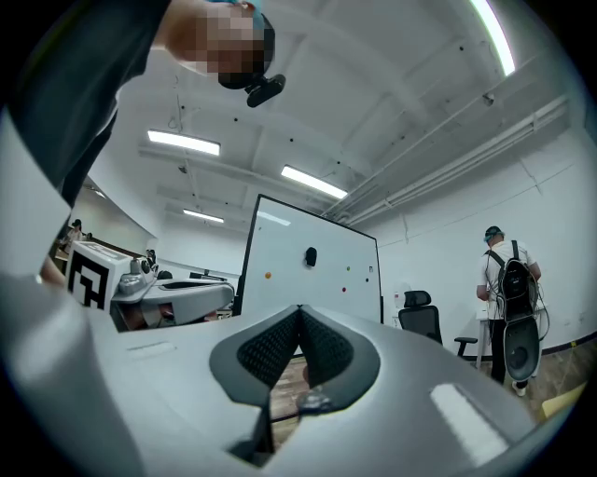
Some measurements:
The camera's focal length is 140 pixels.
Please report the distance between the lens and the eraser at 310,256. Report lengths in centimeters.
83.3 centimeters
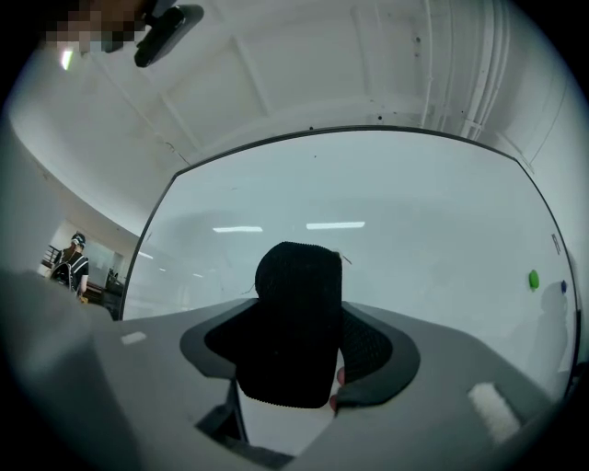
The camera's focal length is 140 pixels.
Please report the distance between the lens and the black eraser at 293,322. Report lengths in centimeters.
8.2 centimeters
